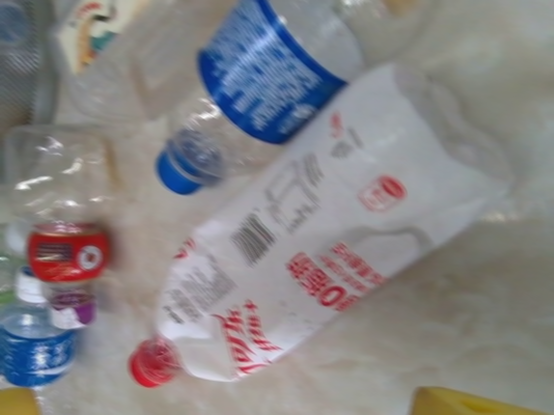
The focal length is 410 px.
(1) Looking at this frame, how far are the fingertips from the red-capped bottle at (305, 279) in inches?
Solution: roughly 3.6 in
